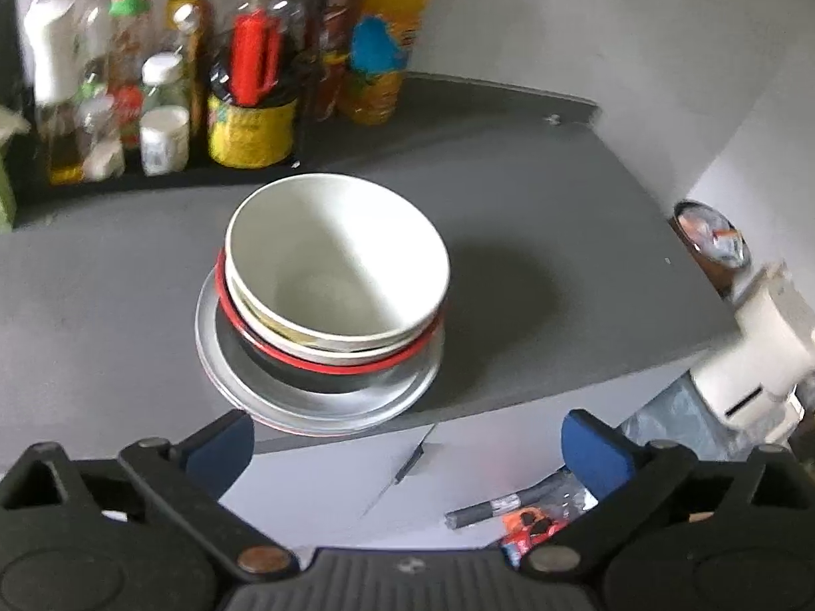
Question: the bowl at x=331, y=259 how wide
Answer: about 153 millimetres

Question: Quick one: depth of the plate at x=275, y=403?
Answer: about 342 millimetres

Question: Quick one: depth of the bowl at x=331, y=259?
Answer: about 402 millimetres

